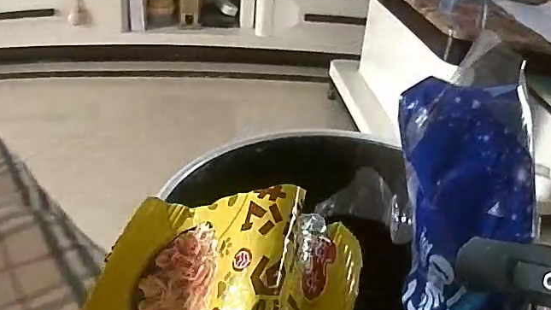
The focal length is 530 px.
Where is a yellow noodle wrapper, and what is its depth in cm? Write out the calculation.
Location: (238, 263)
Opposite edges: (107, 259), (357, 290)
Span in the image = sqrt((357 - 107)^2 + (290 - 259)^2) = 252 px
Real span ≈ 6.3 cm
Depth = focal length * real span / span in the image = 530 * 6.3 / 252 = 13.2 cm
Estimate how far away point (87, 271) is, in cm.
18.2
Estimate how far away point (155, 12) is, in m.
1.524
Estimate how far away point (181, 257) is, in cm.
13.0
